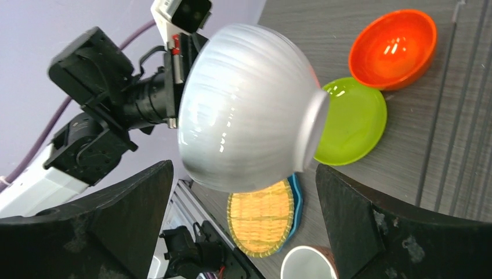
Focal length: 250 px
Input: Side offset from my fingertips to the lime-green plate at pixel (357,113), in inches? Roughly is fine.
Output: right by 7 in
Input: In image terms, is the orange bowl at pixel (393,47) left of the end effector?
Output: no
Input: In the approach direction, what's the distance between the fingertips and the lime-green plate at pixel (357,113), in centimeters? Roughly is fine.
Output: 21 cm
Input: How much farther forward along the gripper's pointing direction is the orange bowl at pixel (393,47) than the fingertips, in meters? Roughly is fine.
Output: 0.25 m
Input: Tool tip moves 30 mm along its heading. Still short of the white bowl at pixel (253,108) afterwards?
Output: no
